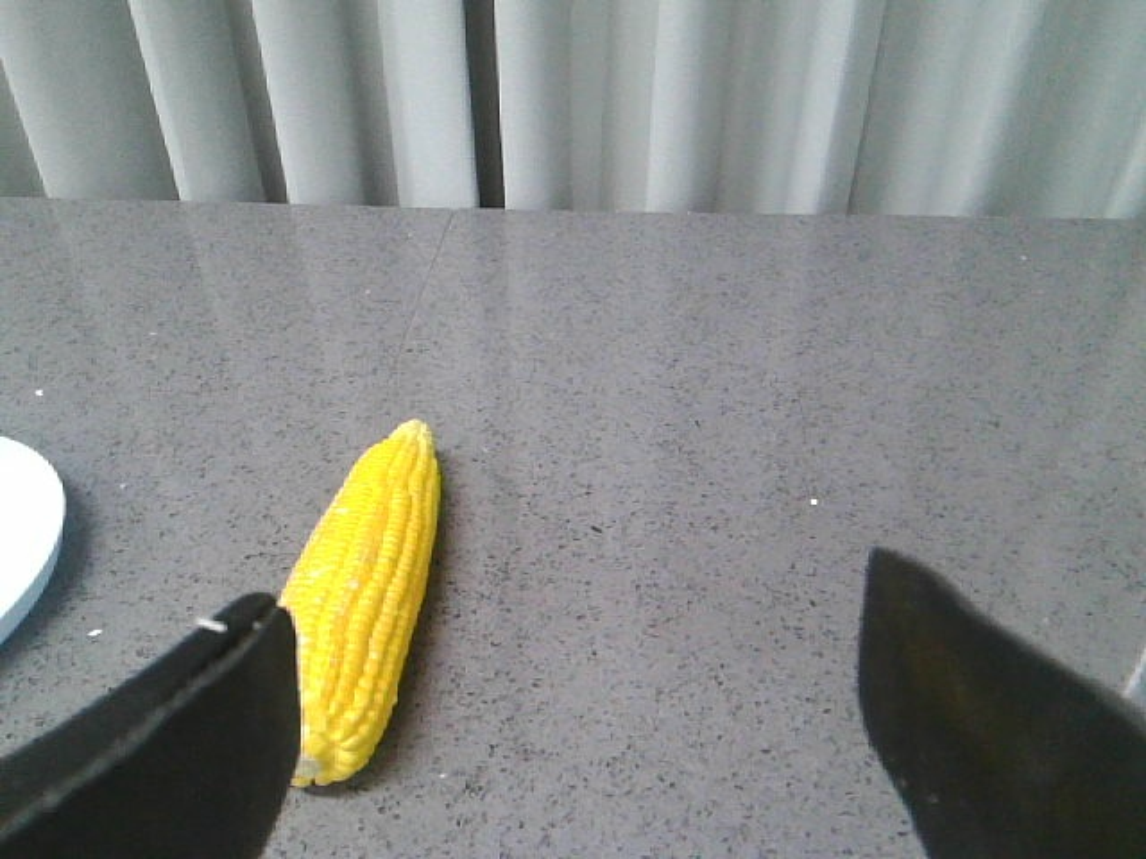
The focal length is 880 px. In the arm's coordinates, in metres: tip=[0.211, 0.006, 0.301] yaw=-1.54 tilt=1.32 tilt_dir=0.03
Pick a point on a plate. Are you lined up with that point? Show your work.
Plate: at (29, 482)
Where the gripper would land if it went straight down: below the image
Offset right in the image ~ -0.260 m
Offset up in the image ~ 0.241 m
Image right, in the arm's axes = (cos(yaw), sin(yaw)) = (cos(-1.54), sin(-1.54)) = (0.031, -1.000)
Image up, in the arm's axes = (-sin(yaw), cos(yaw)) = (1.000, 0.031)
Move = offset right * image right + offset up * image up = -0.260 * (0.031, -1.000) + 0.241 * (1.000, 0.031) = (0.233, 0.267) m
Target = tip + move = (0.211, 0.006) + (0.233, 0.267) = (0.444, 0.273) m
Length of the move = sqrt(0.233**2 + 0.267**2) = 0.354 m
Lined up (within 0.02 m)? 0.354 >= 0.02, so no
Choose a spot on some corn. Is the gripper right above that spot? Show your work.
Corn: at (355, 586)
Where the gripper would land if it went straight down: below the image
Offset right in the image ~ -0.087 m
Offset up in the image ~ 0.149 m
Image right, in the arm's axes = (cos(yaw), sin(yaw)) = (cos(-1.54), sin(-1.54)) = (0.031, -1.000)
Image up, in the arm's axes = (-sin(yaw), cos(yaw)) = (1.000, 0.031)
Move = offset right * image right + offset up * image up = -0.087 * (0.031, -1.000) + 0.149 * (1.000, 0.031) = (0.146, 0.092) m
Target = tip + move = (0.211, 0.006) + (0.146, 0.092) = (0.357, 0.098) m
Length of the move = sqrt(0.146**2 + 0.092**2) = 0.173 m
Lined up (within 0.02 m)? 0.173 >= 0.02, so no
